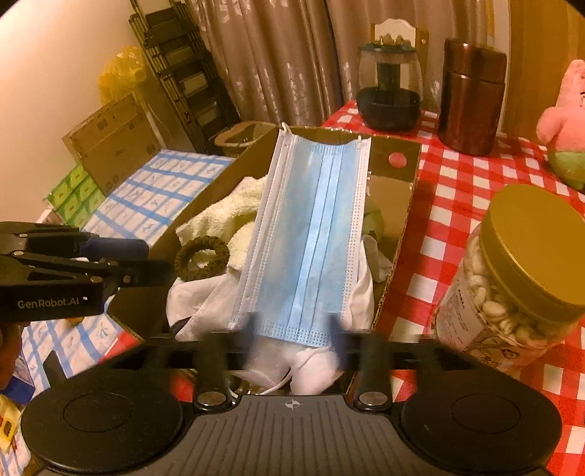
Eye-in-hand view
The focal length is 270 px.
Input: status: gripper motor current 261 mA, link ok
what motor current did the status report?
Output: The status reported a gripper motor current of 261 mA.
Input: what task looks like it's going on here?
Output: Probably picking up or placing items in the box
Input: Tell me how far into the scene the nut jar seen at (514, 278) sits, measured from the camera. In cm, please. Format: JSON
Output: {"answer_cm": 9.8}
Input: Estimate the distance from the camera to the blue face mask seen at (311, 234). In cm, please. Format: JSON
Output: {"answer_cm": 22.0}
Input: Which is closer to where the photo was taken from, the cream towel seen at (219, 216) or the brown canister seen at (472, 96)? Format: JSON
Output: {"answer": "cream towel"}
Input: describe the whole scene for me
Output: A wrist or gripper camera looks down at an open box on a table, with cloths, a hair tie and a blue face mask inside. The table has red and blue checked coverings, with a gold-lidded jar of nuts on the right and a dark canister and a glass container behind. Curtains, a dark rack and some cardboard boxes are in the background, and black gripper parts show at the bottom.
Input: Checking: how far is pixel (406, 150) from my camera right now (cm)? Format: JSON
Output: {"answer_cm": 31.6}
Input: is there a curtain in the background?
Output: Yes, behind the table.
